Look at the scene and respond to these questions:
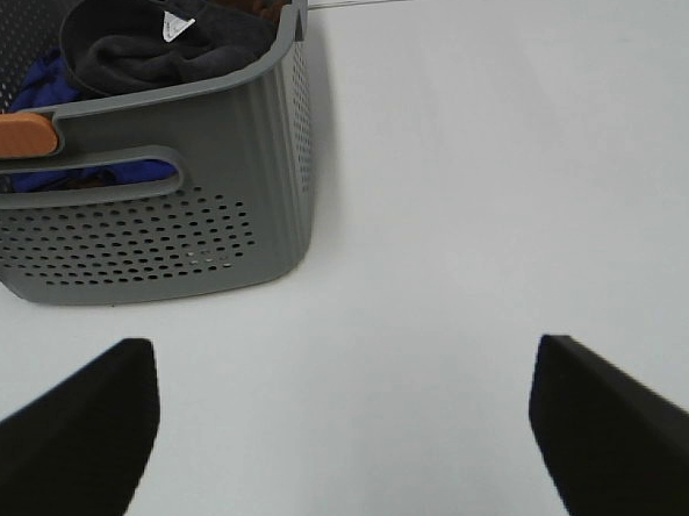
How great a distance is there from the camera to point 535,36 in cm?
62.4

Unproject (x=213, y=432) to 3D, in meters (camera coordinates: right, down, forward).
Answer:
(-0.085, 0.113, 0.381)

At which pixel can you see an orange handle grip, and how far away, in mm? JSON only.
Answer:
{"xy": [14, 134], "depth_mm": 276}

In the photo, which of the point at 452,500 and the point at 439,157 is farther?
the point at 439,157

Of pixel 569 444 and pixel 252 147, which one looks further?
pixel 252 147

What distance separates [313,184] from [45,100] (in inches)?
9.61

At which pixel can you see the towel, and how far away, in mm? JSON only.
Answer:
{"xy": [150, 48], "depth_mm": 447}

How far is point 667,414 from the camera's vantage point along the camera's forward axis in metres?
0.089

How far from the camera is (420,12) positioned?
665mm

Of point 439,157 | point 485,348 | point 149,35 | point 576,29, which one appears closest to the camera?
point 485,348

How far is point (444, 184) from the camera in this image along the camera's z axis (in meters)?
0.499

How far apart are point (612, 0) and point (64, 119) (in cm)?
63.0

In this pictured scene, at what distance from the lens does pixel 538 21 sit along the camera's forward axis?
640 millimetres

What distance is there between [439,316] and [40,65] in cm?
42.2

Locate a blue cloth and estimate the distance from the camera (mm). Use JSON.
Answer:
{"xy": [44, 85], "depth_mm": 506}

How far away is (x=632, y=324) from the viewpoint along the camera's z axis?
409mm

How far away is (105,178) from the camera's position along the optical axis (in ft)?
1.265

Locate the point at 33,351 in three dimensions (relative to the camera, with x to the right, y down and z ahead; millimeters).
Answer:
(-226, 68, 425)

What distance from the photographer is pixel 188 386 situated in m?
0.401

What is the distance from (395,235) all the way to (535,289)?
115 mm

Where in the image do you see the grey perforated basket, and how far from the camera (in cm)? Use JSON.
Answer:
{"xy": [206, 222], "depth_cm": 36.9}
